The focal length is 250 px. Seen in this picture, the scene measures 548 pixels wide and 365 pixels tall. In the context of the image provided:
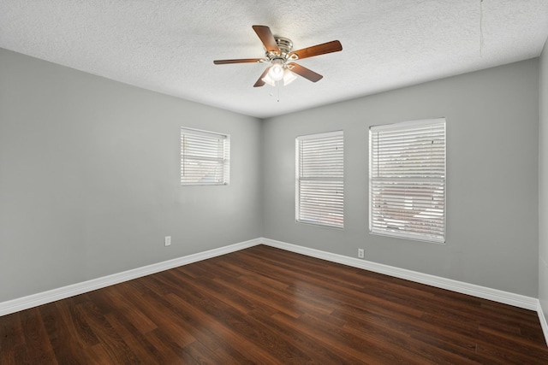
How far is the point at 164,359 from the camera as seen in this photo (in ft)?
6.04

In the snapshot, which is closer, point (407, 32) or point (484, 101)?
point (407, 32)

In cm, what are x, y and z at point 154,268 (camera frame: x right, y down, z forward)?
(-167, 121, 354)

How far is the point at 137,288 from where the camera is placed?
304 centimetres

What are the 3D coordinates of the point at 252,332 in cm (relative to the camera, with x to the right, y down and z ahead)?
(-19, 129, 216)

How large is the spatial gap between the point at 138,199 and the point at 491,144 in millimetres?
4270

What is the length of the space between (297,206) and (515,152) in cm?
297

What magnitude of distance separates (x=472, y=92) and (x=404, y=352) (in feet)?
9.13

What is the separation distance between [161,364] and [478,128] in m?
3.75

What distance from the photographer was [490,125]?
2752mm

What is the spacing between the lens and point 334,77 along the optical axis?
3.01 metres

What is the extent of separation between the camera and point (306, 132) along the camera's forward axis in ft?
14.5

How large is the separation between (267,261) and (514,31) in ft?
12.4

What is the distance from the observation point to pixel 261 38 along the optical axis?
1.83m

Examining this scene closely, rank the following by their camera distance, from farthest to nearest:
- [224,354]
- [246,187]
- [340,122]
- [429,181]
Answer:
[246,187], [340,122], [429,181], [224,354]

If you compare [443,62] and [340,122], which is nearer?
[443,62]

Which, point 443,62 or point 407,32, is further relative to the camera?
point 443,62

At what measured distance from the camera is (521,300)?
101 inches

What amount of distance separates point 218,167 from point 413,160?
3.03m

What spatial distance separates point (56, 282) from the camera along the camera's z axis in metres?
2.73

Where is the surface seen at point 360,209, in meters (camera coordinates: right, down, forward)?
(1.28, 0.41, 3.76)

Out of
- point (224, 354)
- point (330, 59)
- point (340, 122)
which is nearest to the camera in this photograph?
point (224, 354)

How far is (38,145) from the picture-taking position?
8.59 ft
